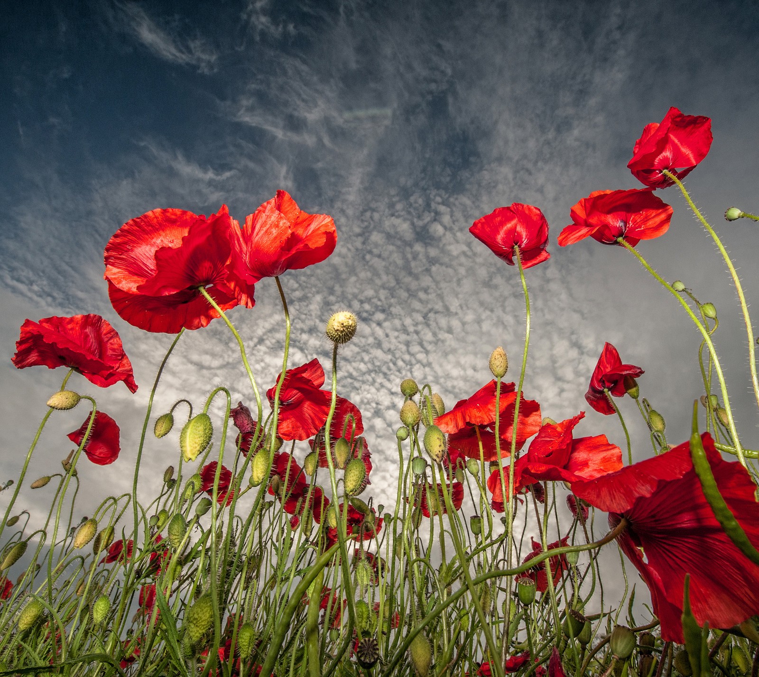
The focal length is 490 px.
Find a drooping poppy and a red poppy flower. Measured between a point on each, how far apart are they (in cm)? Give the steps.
Drooping poppy: at (75, 349), depth ≈ 29.1 cm
Red poppy flower: at (174, 269), depth ≈ 21.3 cm
Difference in the image plane ≈ 9.9 cm
Depth difference = 29.1 − 21.3 = 7.8 cm
Distance = √(difference in the image plane² + depth difference²) = √(9.9² + 7.8²) = 12.6 cm
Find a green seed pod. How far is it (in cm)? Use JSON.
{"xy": [195, 436], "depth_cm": 20.9}
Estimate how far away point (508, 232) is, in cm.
29.3
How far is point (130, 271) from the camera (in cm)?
22.7
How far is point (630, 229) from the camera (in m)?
0.280
